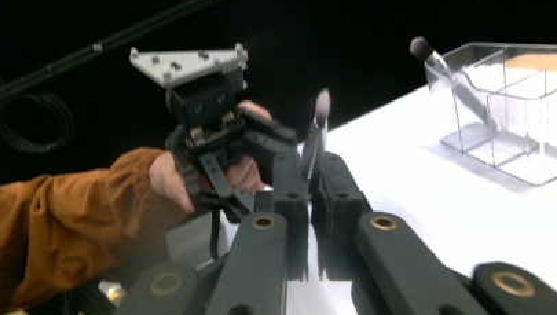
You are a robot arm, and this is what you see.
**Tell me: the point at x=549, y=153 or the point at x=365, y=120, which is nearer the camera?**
The point at x=549, y=153, I think.

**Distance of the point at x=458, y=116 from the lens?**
Looks like 308mm.

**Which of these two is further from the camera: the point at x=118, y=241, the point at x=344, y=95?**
It would be the point at x=344, y=95.

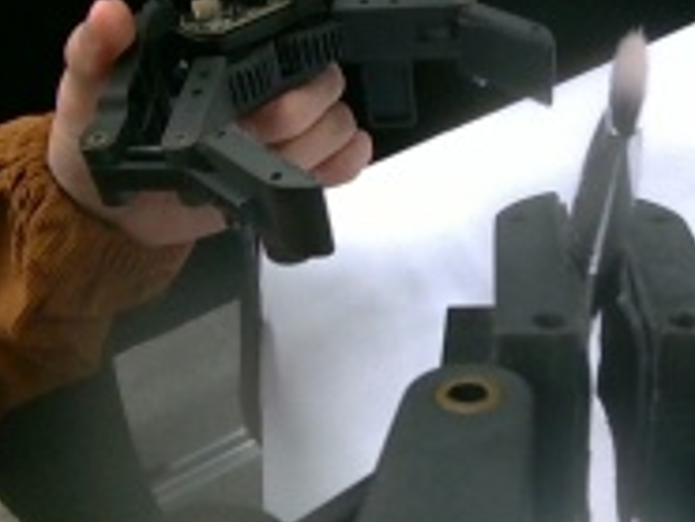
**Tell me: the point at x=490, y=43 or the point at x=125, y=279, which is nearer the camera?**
The point at x=490, y=43, I think.

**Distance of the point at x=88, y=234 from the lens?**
Looks like 348mm.

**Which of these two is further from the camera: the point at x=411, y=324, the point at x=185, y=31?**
It would be the point at x=411, y=324.

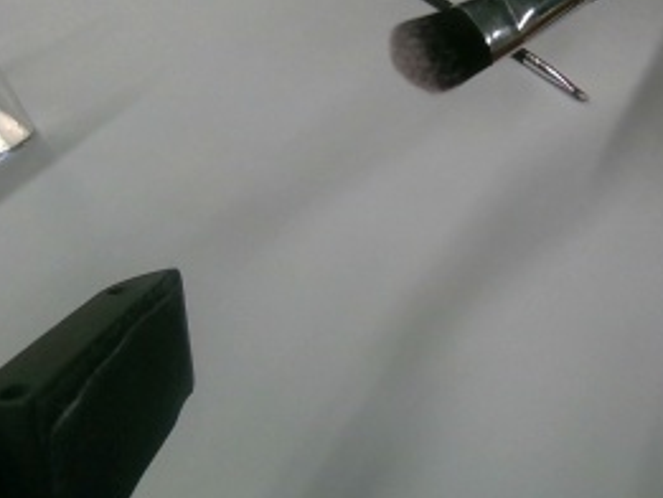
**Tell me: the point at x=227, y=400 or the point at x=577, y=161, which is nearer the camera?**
The point at x=227, y=400, I think.

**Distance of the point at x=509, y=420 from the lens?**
Looks like 168mm.

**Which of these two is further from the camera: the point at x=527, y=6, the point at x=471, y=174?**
It would be the point at x=471, y=174.

